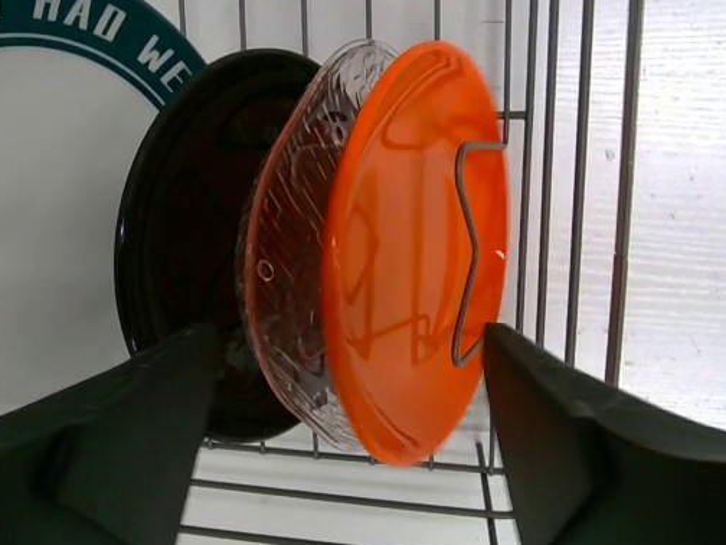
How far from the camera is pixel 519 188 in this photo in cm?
27.2

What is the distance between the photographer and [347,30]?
10.75 inches

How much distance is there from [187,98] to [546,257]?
0.18 metres

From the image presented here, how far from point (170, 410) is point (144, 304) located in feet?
0.21

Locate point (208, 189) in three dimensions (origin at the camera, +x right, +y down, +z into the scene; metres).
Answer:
(-0.053, -0.028, 0.193)

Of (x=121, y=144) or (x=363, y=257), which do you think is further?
(x=121, y=144)

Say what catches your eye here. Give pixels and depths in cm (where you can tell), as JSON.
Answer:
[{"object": "glossy black plate", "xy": [183, 251], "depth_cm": 18.8}, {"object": "clear patterned plate", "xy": [281, 281]}, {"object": "bent wire prong", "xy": [476, 253]}, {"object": "glossy orange round plate", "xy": [405, 309], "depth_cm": 18.0}]

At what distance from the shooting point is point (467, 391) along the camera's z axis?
0.727 ft

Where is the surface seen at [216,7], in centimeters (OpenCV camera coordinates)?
(-7.4, -13.3, 28.3)

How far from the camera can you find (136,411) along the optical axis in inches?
3.98

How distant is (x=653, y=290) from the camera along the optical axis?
26.8 cm

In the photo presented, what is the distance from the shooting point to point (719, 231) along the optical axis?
25.8cm

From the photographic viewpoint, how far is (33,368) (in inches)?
7.81

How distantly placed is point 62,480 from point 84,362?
0.503 feet

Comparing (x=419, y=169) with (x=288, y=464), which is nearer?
(x=419, y=169)

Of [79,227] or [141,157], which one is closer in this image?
[141,157]

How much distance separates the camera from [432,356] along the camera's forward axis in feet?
0.65

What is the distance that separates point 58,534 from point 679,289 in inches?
10.69
